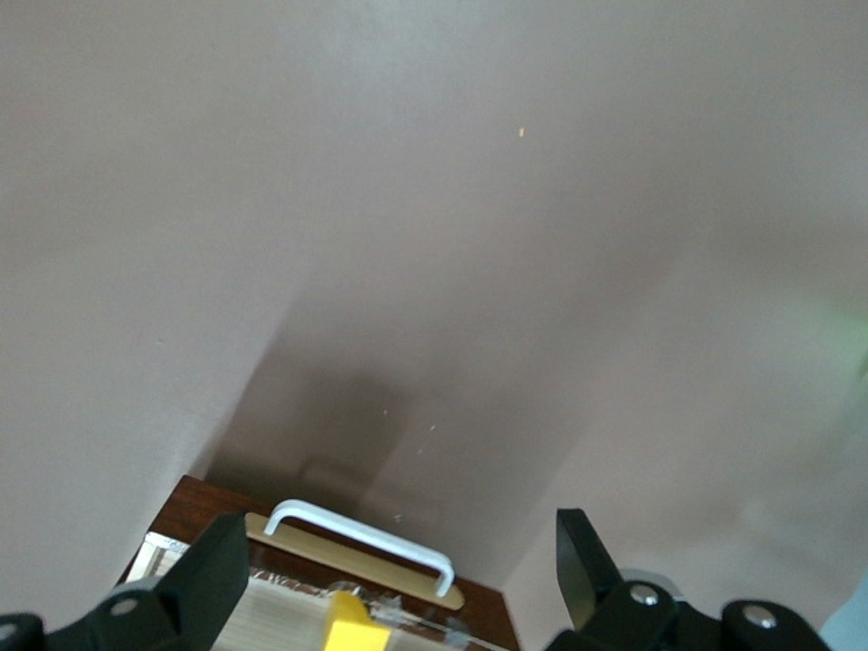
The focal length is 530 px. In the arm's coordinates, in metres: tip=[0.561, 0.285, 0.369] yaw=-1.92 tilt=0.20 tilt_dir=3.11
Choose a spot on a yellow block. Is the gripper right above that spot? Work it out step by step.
Yellow block: pixel (350, 631)
Spot straight below the gripper: (397, 274)
Error right in the picture ≈ -0.047 m
Error up in the picture ≈ -0.260 m
Picture right, in the arm's axes = (cos(yaw), sin(yaw)) = (cos(-1.92), sin(-1.92)) = (-0.342, -0.940)
Picture up, in the arm's axes = (-sin(yaw), cos(yaw)) = (0.940, -0.342)
Move = error right · picture right + error up · picture up = -0.047 · (-0.342, -0.940) + (-0.260) · (0.940, -0.342) = (-0.228, 0.133) m
Target = tip + move = (0.561, 0.285) + (-0.228, 0.133) = (0.333, 0.418) m
Length of the move = √((-0.228)² + 0.133²) = 0.264 m
Lined up (within 0.02 m)? 0.264 ≥ 0.02, so no
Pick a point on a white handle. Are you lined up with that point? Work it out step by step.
White handle: pixel (300, 509)
Spot straight below the gripper: (397, 274)
Error right in the picture ≈ -0.083 m
Error up in the picture ≈ -0.158 m
Picture right, in the arm's axes = (cos(yaw), sin(yaw)) = (cos(-1.92), sin(-1.92)) = (-0.342, -0.940)
Picture up, in the arm's axes = (-sin(yaw), cos(yaw)) = (0.940, -0.342)
Move = error right · picture right + error up · picture up = -0.083 · (-0.342, -0.940) + (-0.158) · (0.940, -0.342) = (-0.120, 0.132) m
Target = tip + move = (0.561, 0.285) + (-0.120, 0.132) = (0.441, 0.417) m
Length of the move = √((-0.120)² + 0.132²) = 0.178 m
Lined up (within 0.02 m)? 0.178 ≥ 0.02, so no
